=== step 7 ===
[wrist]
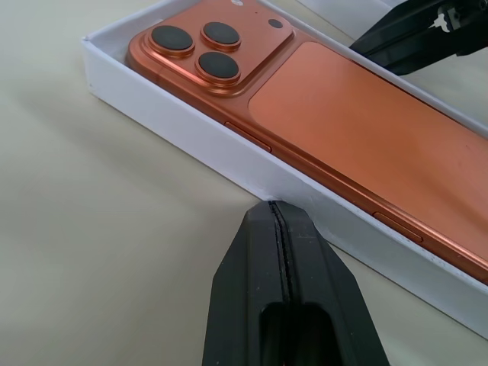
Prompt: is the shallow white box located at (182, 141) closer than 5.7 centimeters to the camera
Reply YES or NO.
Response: NO

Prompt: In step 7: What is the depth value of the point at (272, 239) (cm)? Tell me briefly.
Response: About 6.9 centimeters.

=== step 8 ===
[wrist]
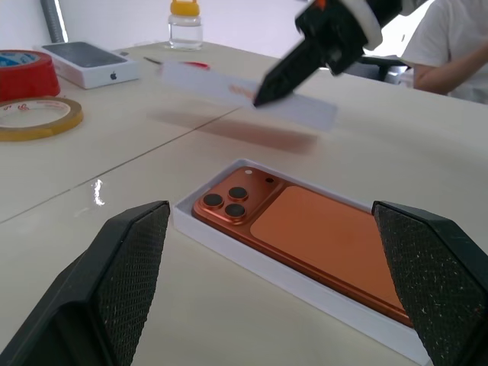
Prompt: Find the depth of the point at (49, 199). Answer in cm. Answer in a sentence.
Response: The point at (49, 199) sits about 24.1 centimeters away.

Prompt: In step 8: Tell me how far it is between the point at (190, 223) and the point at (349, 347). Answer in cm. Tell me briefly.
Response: Straight line: 12.2 centimeters.

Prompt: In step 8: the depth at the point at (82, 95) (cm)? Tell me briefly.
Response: Roughly 42.7 centimeters.

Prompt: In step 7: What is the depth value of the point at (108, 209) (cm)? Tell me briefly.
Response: 8.8 centimeters from the camera.

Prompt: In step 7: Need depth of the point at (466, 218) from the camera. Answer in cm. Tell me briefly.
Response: 9.3 centimeters from the camera.

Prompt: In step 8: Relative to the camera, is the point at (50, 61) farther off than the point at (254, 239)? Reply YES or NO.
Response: YES

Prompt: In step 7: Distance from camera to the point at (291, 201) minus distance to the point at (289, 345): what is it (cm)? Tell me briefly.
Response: Approximately 3.4 centimeters.

